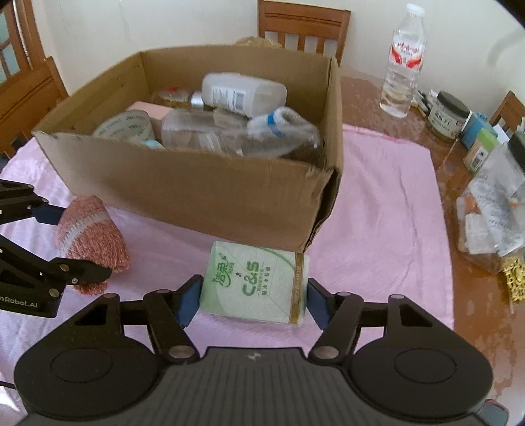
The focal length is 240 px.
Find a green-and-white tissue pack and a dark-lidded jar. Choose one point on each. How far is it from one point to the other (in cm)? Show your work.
Green-and-white tissue pack: pixel (256, 283), depth ≈ 12.2 cm
Dark-lidded jar: pixel (448, 113), depth ≈ 29.0 cm
Offset across the image ≈ 40.6 cm
Depth offset = 29.0 − 12.2 = 16.8 cm
Straight-line distance = √(offset across the image² + depth offset²) = √(40.6² + 16.8²) = 43.9 cm
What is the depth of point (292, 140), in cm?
17.4
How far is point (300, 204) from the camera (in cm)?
14.3
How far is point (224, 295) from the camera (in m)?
0.119
